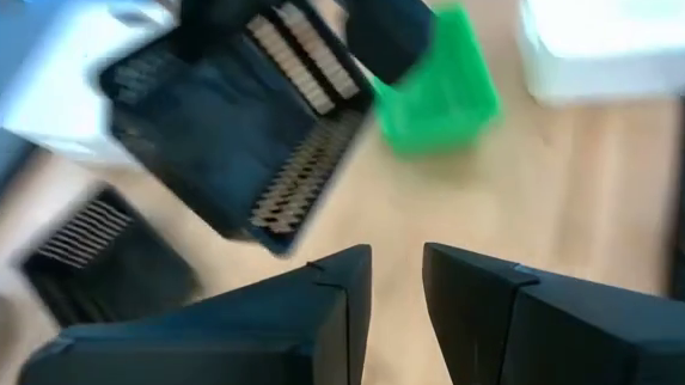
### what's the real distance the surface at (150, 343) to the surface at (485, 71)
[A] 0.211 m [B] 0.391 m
B

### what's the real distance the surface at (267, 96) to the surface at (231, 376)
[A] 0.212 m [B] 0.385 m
A

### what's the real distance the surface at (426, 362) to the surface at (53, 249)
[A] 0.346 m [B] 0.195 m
A

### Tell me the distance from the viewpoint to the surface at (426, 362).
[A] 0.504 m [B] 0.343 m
B

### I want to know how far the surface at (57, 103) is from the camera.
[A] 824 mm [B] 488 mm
B

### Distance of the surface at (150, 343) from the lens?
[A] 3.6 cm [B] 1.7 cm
A

